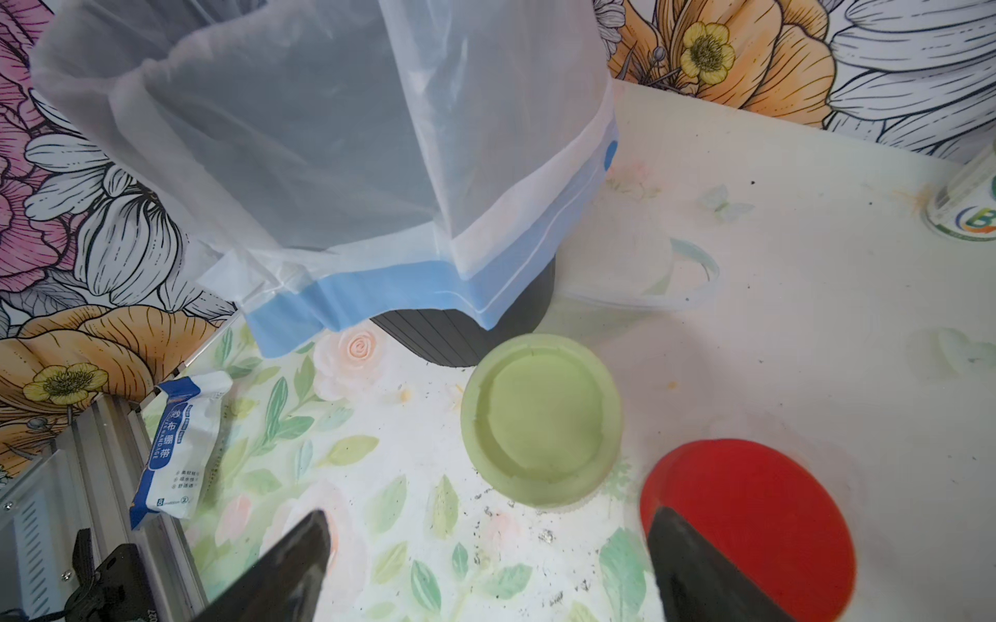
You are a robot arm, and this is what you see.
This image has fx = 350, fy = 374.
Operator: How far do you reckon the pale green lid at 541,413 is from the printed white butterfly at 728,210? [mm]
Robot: Straight line: 305 millimeters.
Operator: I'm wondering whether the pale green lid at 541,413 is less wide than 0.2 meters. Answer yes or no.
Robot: yes
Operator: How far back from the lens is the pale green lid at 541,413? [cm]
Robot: Somewhere near 17.0 centimeters.
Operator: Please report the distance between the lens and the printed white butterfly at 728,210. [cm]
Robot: 34.0 centimeters, roughly.
